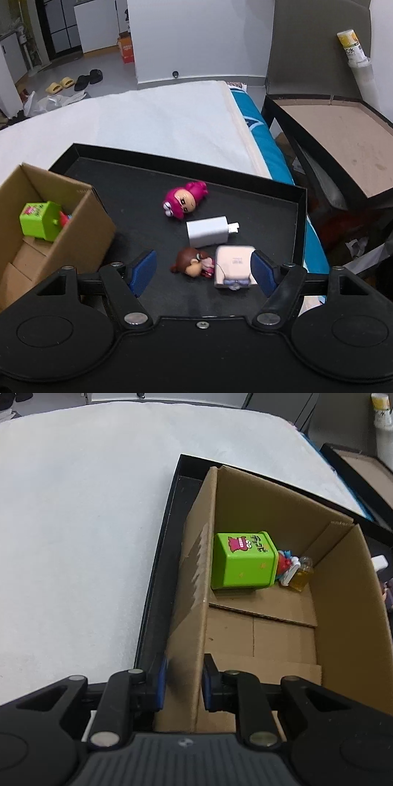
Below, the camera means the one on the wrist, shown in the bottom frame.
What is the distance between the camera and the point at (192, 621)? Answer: Looking through the camera, the point at (192, 621) is about 141 millimeters away.
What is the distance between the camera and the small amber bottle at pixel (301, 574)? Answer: Looking through the camera, the small amber bottle at pixel (301, 574) is about 261 millimeters away.
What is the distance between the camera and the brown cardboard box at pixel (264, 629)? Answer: Looking through the camera, the brown cardboard box at pixel (264, 629) is about 244 millimeters away.
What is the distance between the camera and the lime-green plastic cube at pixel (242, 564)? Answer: Looking through the camera, the lime-green plastic cube at pixel (242, 564) is about 222 millimeters away.
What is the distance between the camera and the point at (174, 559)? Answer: Looking through the camera, the point at (174, 559) is about 271 millimeters away.
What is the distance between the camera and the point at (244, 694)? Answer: Looking through the camera, the point at (244, 694) is about 84 millimeters away.
